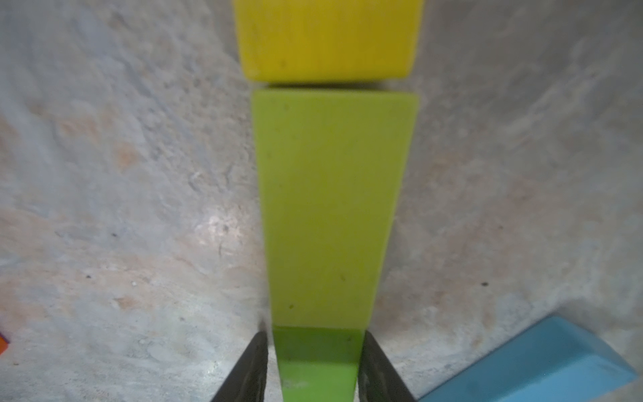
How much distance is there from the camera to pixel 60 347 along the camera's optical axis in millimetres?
108

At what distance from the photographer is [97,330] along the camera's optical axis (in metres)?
0.100

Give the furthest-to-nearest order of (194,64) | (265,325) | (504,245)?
(265,325)
(504,245)
(194,64)

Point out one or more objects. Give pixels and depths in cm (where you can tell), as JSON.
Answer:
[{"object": "lime block", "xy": [330, 209]}, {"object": "dark green block", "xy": [316, 365], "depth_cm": 8.0}, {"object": "yellow block", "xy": [329, 38]}]

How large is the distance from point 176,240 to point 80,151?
0.109 feet

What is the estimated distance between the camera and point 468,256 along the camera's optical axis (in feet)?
0.243

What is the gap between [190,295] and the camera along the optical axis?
0.087 meters

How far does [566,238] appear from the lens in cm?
7.0

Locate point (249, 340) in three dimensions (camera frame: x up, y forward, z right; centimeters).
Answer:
(-5.3, 10.0, -2.7)

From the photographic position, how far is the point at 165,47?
0.049 metres

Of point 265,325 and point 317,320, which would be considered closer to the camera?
point 317,320

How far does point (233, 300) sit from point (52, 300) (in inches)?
2.96

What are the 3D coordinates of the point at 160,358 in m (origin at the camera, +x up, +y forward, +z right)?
(-0.066, 0.109, -0.073)

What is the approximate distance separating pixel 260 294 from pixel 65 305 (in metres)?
0.083

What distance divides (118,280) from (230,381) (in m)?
0.057

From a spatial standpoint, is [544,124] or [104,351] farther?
[104,351]

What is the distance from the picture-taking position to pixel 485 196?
2.51 inches

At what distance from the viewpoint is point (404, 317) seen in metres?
0.089
